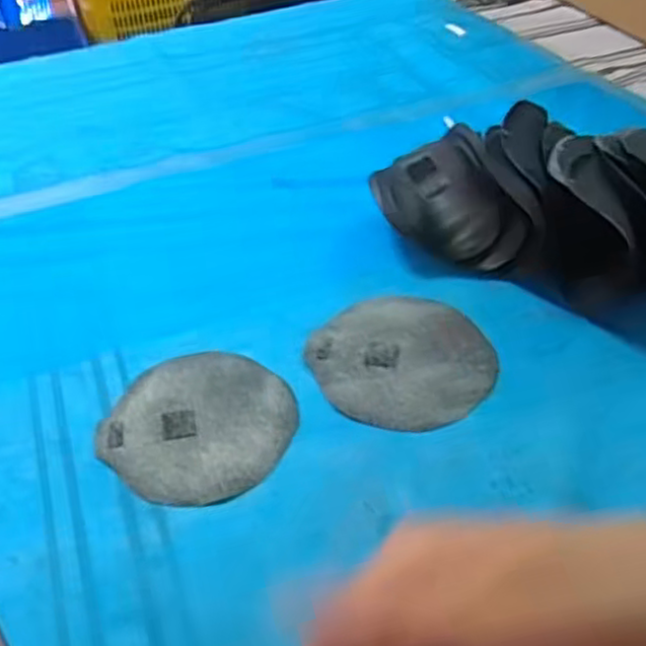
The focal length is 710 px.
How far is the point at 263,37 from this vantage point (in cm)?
116.5

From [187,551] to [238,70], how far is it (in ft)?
2.63

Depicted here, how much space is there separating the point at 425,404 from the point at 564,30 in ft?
2.59

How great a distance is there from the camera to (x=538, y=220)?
2.017ft

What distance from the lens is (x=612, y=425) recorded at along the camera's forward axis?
535 mm

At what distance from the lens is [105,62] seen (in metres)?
1.10

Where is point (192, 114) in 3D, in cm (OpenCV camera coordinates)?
(-18.3, -29.4, 98.4)

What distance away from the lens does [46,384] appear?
1.995ft

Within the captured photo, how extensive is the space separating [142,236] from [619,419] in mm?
498

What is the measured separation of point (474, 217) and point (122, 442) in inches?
14.98

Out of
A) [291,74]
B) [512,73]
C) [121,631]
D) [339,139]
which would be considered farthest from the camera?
[291,74]

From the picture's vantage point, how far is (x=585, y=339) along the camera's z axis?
605 mm

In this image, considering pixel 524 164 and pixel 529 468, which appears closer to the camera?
pixel 529 468

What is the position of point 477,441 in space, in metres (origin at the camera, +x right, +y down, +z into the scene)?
(0.116, 0.088, 0.547)

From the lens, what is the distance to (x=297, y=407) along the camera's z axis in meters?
0.58

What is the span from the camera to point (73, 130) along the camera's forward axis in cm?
94.3

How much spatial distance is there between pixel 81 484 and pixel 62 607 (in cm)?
9.3

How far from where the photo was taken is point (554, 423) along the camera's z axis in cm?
54.5

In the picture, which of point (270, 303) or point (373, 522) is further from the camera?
point (270, 303)

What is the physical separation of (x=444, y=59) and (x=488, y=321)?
564 mm

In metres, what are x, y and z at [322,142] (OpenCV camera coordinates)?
(-0.001, -0.223, 0.870)

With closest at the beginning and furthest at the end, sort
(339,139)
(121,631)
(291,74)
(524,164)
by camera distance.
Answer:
(121,631), (524,164), (339,139), (291,74)
